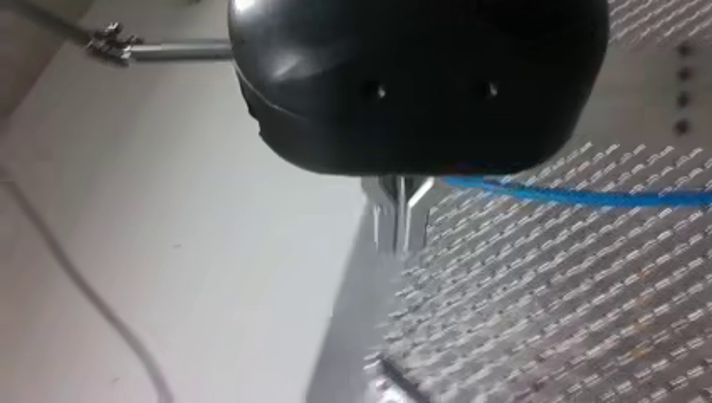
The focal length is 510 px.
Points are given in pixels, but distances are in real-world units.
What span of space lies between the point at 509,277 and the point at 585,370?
85 mm

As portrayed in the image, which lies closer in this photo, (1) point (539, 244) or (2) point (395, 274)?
(1) point (539, 244)

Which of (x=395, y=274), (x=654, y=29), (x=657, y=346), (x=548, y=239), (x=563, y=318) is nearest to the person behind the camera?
(x=657, y=346)

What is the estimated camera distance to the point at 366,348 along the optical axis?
16.17 inches

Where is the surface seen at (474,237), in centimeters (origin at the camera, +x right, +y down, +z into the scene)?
(9.5, 1.7, 42.9)

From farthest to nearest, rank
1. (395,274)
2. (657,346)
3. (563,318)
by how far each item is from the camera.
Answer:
(395,274), (563,318), (657,346)

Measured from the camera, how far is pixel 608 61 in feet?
1.563

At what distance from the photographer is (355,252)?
460 millimetres

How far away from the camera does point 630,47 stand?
1.563 ft

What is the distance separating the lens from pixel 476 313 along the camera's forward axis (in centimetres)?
39.6

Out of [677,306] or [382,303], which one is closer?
[677,306]

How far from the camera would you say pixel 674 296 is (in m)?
0.356

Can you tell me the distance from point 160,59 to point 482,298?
2.100ft

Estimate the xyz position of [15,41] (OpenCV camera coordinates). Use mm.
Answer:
(-1156, -590, 1702)

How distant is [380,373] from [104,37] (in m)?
0.710

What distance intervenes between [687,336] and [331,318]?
260 mm

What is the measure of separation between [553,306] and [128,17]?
232.0 centimetres

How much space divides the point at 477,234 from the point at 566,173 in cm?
9.1

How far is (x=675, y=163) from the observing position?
0.405 metres

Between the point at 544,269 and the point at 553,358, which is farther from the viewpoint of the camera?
the point at 544,269

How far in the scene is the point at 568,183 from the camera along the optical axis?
1.398ft

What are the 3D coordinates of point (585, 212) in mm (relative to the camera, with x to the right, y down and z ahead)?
(178, -4, 408)

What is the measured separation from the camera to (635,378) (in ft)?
1.112
